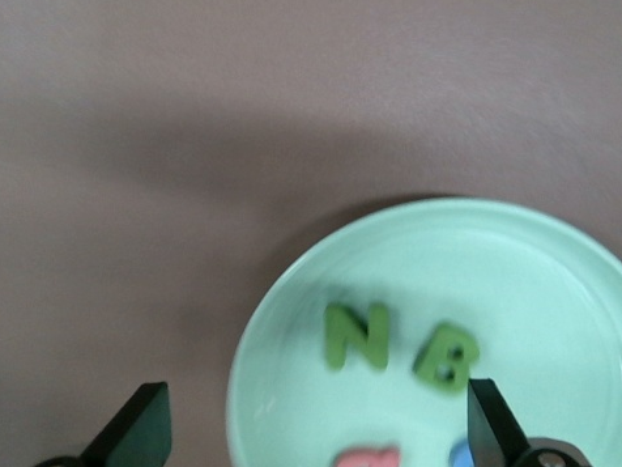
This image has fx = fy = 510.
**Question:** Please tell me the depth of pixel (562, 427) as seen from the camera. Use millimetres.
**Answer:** approximately 236 millimetres

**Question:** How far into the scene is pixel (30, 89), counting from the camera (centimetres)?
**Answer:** approximately 23.8 centimetres

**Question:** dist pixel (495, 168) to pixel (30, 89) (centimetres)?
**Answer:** approximately 21.5 centimetres

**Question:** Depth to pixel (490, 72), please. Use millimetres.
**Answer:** approximately 211 millimetres

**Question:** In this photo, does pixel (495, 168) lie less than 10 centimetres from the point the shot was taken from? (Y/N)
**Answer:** N

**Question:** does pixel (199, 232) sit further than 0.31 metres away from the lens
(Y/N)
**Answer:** N

